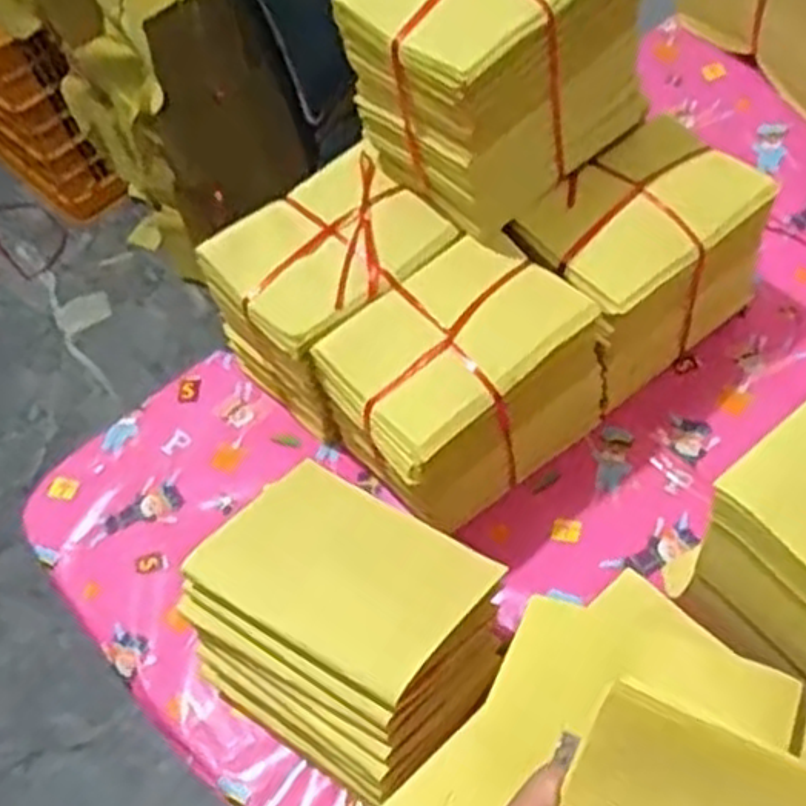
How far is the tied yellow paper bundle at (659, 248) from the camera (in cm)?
74.8
